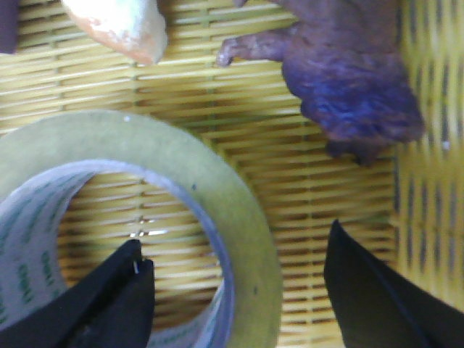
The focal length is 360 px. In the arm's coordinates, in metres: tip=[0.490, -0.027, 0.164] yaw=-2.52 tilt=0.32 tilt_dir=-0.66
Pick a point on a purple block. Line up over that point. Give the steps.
Purple block: at (11, 12)
Going straight down, the gripper lands at: (238, 263)
Offset right in the image ~ -0.093 m
Offset up in the image ~ 0.095 m
Image right, in the arm's axes = (cos(yaw), sin(yaw)) = (cos(-2.52), sin(-2.52)) = (-0.813, -0.582)
Image up, in the arm's axes = (-sin(yaw), cos(yaw)) = (0.582, -0.813)
Move = offset right * image right + offset up * image up = -0.093 * (-0.813, -0.582) + 0.095 * (0.582, -0.813) = (0.131, -0.023) m
Goal = tip + move = (0.490, -0.027) + (0.131, -0.023) = (0.621, -0.050) m
Length of the move = sqrt(0.131**2 + (-0.023)**2) = 0.133 m
Lined up before the move (within 0.02 m)? 0.133 >= 0.02, so no
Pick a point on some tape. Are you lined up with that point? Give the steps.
Tape: at (51, 156)
Going straight down, the gripper lands at: (238, 263)
Offset right in the image ~ -0.054 m
Offset up in the image ~ 0.036 m
Image right, in the arm's axes = (cos(yaw), sin(yaw)) = (cos(-2.52), sin(-2.52)) = (-0.813, -0.582)
Image up, in the arm's axes = (-sin(yaw), cos(yaw)) = (0.582, -0.813)
Move = offset right * image right + offset up * image up = -0.054 * (-0.813, -0.582) + 0.036 * (0.582, -0.813) = (0.065, 0.002) m
Goal = tip + move = (0.490, -0.027) + (0.065, 0.002) = (0.555, -0.025) m
Length of the move = sqrt(0.065**2 + 0.002**2) = 0.065 m
Lined up (within 0.02 m)? 0.065 >= 0.02, so no
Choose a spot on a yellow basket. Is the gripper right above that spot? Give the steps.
Yellow basket: at (400, 206)
Going straight down, the gripper lands at: (238, 263)
Offset right in the image ~ 0.064 m
Offset up in the image ~ 0.012 m
Image right, in the arm's axes = (cos(yaw), sin(yaw)) = (cos(-2.52), sin(-2.52)) = (-0.813, -0.582)
Image up, in the arm's axes = (-sin(yaw), cos(yaw)) = (0.582, -0.813)
Move = offset right * image right + offset up * image up = 0.064 * (-0.813, -0.582) + 0.012 * (0.582, -0.813) = (-0.045, -0.047) m
Goal = tip + move = (0.490, -0.027) + (-0.045, -0.047) = (0.445, -0.074) m
Length of the move = sqrt((-0.045)**2 + (-0.047)**2) = 0.065 m
Lined up (within 0.02 m)? 0.065 >= 0.02, so no
